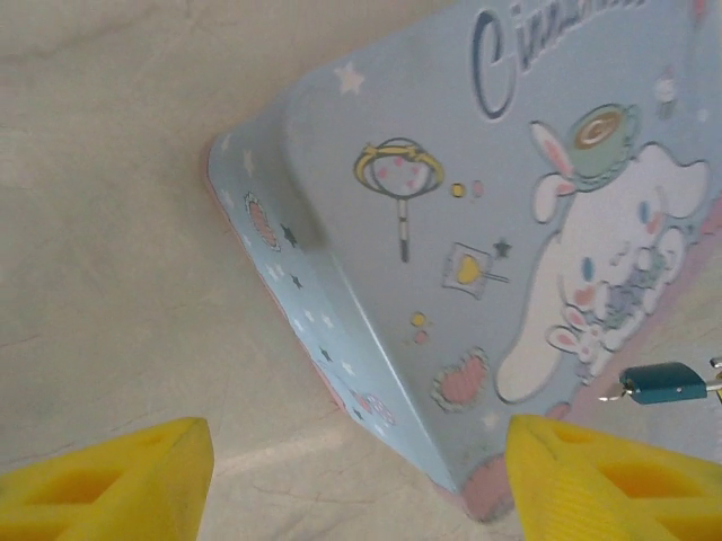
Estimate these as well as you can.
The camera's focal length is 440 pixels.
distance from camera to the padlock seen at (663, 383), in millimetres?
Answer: Its depth is about 182 millimetres.
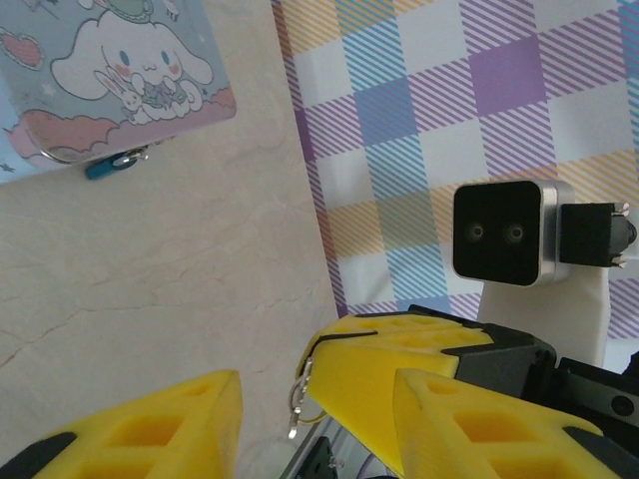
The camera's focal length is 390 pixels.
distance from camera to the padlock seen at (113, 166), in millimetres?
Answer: Its depth is about 259 millimetres.
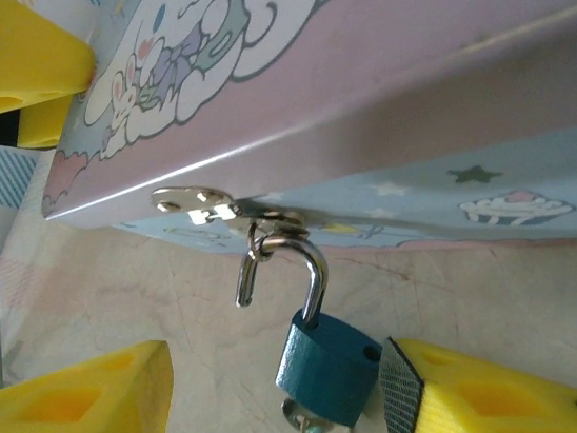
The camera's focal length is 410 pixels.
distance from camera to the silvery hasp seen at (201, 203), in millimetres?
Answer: Its depth is about 76 millimetres.
